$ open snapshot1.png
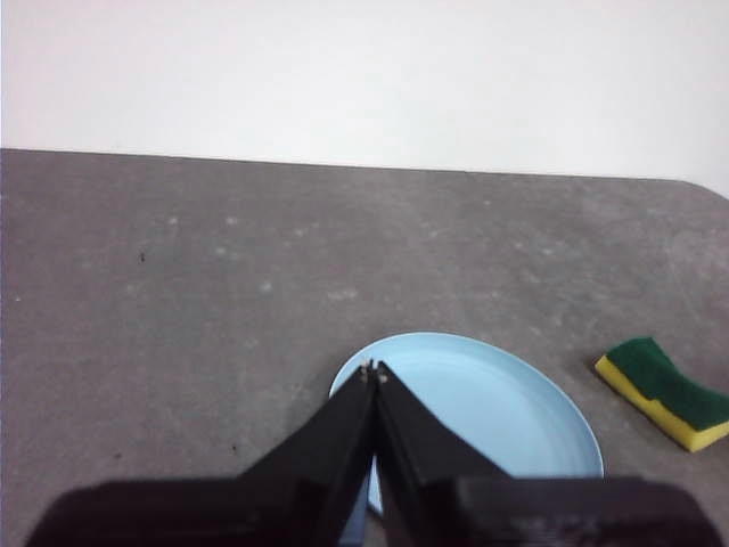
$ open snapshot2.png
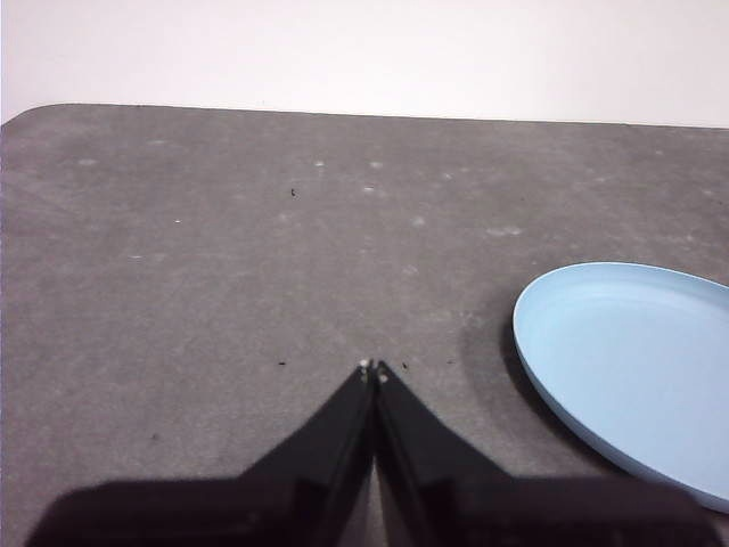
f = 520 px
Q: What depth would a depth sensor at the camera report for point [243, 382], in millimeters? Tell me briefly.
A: Along the camera's viewing axis, point [243, 382] is 292 millimetres out.
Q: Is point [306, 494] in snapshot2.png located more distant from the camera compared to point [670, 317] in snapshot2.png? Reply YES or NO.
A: NO
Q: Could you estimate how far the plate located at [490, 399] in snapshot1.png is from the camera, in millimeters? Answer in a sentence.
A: The distance between the lens and the plate located at [490, 399] in snapshot1.png is 436 millimetres.
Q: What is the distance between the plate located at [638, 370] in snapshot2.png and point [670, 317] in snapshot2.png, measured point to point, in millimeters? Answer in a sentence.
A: As the crow flies, the plate located at [638, 370] in snapshot2.png to point [670, 317] in snapshot2.png is 71 millimetres.
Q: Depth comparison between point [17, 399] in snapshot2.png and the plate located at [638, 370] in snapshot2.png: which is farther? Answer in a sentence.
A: When point [17, 399] in snapshot2.png and the plate located at [638, 370] in snapshot2.png are compared by camera distance, the farther is the plate located at [638, 370] in snapshot2.png.
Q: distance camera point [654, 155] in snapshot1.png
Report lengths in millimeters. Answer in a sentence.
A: The camera sees point [654, 155] in snapshot1.png at a depth of 984 millimetres.
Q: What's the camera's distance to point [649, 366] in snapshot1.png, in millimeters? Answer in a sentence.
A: From the look of it, point [649, 366] in snapshot1.png is 461 millimetres from the camera.
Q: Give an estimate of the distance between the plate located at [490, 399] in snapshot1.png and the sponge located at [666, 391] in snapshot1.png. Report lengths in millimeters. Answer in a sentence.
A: The distance of the plate located at [490, 399] in snapshot1.png from the sponge located at [666, 391] in snapshot1.png is about 152 millimetres.
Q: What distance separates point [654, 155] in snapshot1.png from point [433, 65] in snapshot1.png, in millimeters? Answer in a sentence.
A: The segment joining point [654, 155] in snapshot1.png and point [433, 65] in snapshot1.png has a length of 495 millimetres.
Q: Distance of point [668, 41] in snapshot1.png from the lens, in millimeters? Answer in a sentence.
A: The range from the camera to point [668, 41] in snapshot1.png is 851 millimetres.
